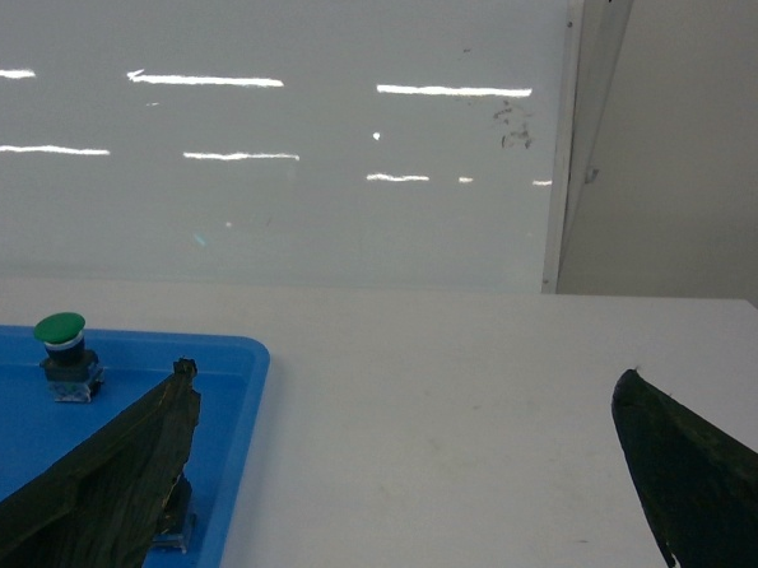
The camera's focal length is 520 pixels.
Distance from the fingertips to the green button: 40.9 cm.
